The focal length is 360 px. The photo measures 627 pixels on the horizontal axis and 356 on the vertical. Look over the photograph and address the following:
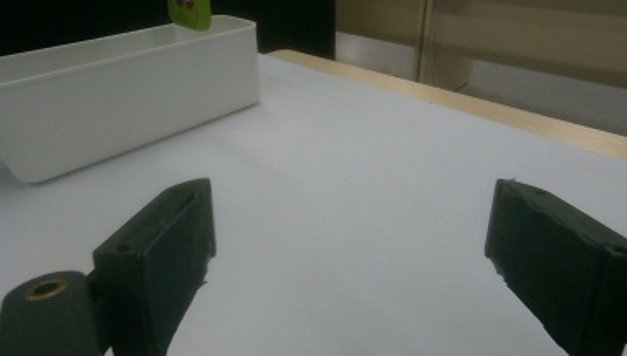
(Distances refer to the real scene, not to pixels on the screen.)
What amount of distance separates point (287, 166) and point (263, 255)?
0.111 metres

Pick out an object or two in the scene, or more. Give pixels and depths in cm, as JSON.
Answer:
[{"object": "case", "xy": [189, 0], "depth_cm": 37.0}, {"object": "bin", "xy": [110, 91], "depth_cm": 33.6}]

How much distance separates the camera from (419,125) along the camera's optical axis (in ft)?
1.296

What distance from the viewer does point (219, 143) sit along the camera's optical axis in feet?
1.259

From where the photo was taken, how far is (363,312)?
21.1 cm

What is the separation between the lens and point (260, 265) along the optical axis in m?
0.244

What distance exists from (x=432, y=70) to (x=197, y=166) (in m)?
1.742

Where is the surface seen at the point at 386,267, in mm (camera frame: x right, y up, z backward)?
(48, -59, -237)

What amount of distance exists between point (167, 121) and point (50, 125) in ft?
0.339

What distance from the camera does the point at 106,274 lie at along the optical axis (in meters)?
0.063

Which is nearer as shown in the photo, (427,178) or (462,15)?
(427,178)

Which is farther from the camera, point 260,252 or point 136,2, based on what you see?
point 136,2

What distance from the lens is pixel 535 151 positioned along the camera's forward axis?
1.112ft

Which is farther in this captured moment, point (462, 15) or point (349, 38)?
point (349, 38)

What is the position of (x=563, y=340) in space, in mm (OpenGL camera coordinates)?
(52, -34, -74)

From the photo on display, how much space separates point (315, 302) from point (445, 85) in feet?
6.640

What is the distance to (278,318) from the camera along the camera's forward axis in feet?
0.692

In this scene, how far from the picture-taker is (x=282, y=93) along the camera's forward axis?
0.486m
